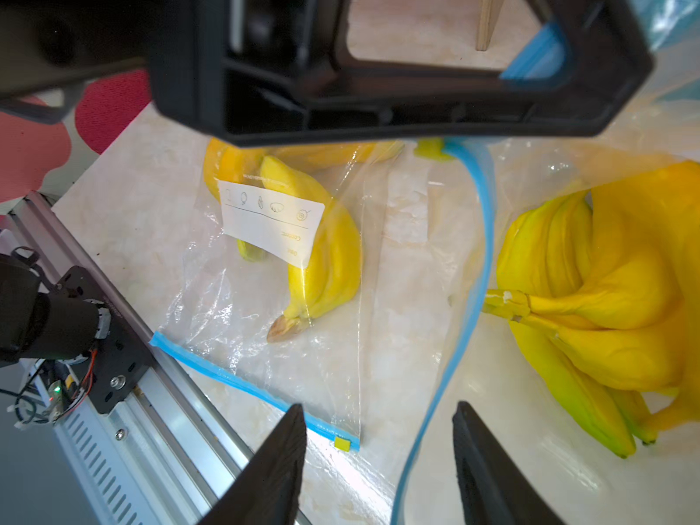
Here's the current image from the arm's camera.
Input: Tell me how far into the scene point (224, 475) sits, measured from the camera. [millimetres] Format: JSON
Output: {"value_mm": 295}
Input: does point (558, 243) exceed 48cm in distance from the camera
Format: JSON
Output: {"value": false}
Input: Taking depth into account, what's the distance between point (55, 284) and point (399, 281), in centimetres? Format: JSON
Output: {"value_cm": 47.6}
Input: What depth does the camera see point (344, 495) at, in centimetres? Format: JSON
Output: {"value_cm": 25.8}
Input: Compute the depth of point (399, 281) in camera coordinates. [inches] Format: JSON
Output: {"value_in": 11.8}
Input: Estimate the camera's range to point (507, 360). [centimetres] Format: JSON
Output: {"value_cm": 25.0}
